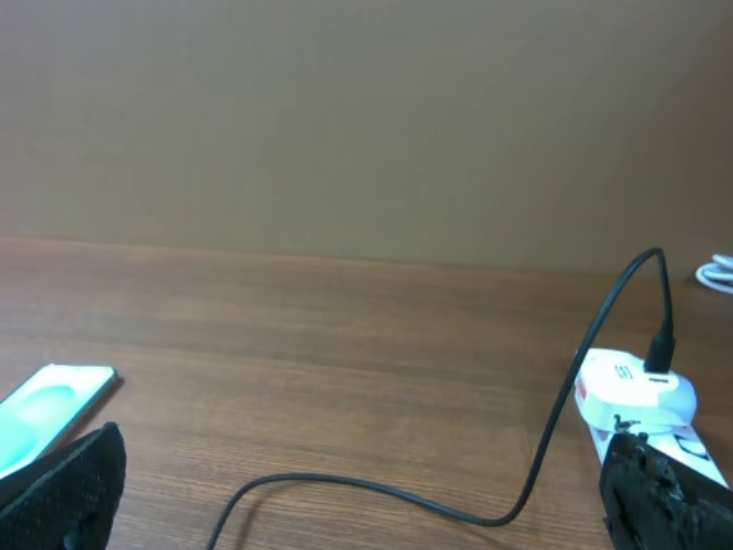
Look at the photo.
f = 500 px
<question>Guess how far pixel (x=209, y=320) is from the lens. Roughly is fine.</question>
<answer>Roughly 504 mm.</answer>
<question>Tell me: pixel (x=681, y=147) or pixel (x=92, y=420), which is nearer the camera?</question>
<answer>Pixel (x=92, y=420) is nearer the lens.</answer>
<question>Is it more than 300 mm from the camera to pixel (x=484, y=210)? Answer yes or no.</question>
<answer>Yes</answer>
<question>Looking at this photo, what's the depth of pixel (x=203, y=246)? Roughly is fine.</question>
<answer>Around 676 mm.</answer>
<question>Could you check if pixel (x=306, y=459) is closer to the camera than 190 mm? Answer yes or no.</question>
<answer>No</answer>
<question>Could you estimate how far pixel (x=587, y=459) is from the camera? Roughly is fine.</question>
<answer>341 mm from the camera.</answer>
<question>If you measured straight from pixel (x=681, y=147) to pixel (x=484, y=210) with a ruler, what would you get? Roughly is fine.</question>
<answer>About 223 mm, straight-line.</answer>
